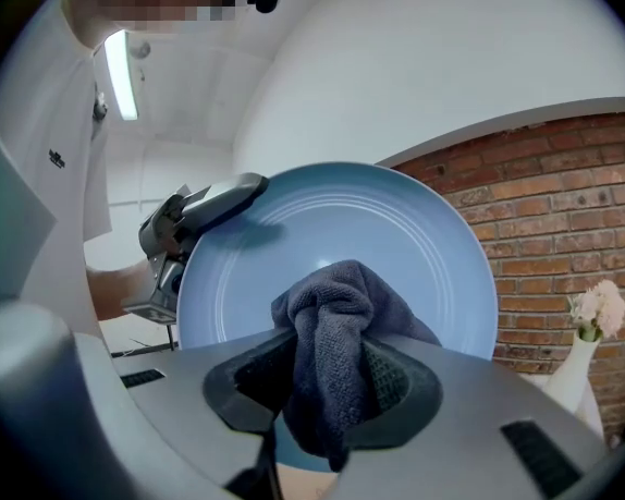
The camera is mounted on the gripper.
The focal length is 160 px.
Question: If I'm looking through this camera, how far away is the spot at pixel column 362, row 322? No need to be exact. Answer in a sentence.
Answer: From the lens, the spot at pixel column 362, row 322 is about 4 inches away.

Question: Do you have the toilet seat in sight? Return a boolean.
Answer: false

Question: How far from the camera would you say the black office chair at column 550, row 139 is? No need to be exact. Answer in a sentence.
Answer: I'd need a view that shows the black office chair, and this one doesn't.

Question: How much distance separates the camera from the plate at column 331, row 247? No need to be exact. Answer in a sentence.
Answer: The depth of the plate at column 331, row 247 is 7 inches.

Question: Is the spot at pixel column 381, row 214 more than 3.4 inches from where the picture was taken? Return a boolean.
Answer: true

